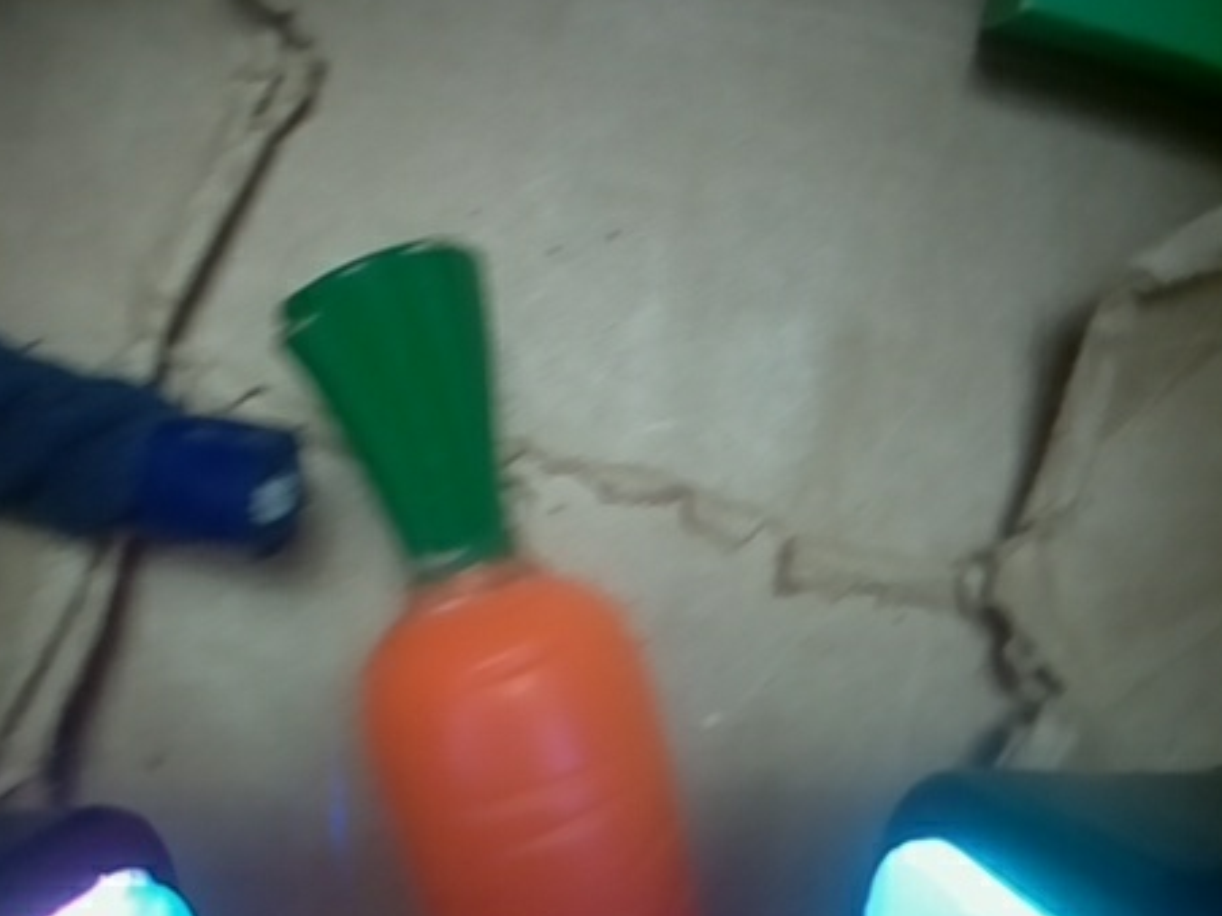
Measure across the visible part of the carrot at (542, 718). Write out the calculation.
Physical span ≈ 2.9 cm
Edge pixels: (371, 764), (649, 691)
Span in pixels = √((649 − 371)² + (764 − 691)²) = 287 px
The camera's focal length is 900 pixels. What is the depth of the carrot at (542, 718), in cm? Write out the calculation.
Distance = focal length × physical span / span in pixels = 900 × 2.9 / 287 = 9.1 cm
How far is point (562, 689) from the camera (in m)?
0.083
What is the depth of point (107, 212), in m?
0.104
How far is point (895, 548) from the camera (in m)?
0.103
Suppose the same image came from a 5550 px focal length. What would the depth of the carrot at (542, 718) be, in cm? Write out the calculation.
Distance = focal length × physical span / span in pixels = 5550 × 2.9 / 287 = 56.1 cm
